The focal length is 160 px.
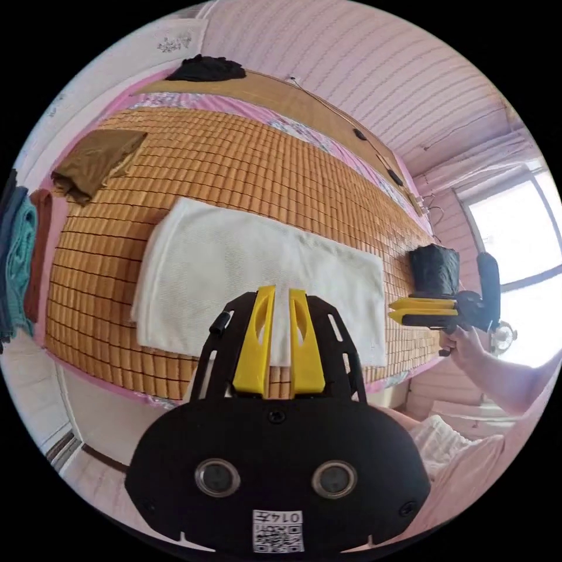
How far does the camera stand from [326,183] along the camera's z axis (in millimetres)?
466

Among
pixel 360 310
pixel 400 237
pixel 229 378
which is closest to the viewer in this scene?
pixel 229 378

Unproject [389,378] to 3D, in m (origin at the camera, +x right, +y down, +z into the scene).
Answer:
(0.358, 0.306, 0.433)

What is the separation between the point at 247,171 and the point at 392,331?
2.049ft

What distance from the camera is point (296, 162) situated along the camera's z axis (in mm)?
432

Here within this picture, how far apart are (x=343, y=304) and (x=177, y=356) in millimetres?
360

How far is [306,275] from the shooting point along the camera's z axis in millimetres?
341

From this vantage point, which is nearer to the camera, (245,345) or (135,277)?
(245,345)

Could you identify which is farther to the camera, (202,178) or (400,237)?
(400,237)

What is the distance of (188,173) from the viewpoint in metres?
0.285

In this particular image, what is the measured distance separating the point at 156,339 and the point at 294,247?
308 millimetres

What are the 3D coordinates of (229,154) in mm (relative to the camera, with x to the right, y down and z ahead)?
(-138, -345, 337)

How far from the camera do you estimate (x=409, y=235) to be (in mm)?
695

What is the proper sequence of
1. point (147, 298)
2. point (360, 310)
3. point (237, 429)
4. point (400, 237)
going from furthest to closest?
1. point (400, 237)
2. point (360, 310)
3. point (147, 298)
4. point (237, 429)

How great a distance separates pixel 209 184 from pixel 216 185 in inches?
0.66

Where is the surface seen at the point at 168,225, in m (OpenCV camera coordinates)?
(-0.191, -0.103, 0.227)

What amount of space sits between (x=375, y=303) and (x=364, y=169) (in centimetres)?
67.0

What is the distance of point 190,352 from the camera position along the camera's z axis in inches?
9.01

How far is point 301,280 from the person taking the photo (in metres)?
0.332

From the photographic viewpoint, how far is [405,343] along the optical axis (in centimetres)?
48.5

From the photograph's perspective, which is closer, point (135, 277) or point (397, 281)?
point (135, 277)

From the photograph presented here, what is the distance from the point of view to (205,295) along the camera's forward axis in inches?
9.64

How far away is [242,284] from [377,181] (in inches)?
34.16
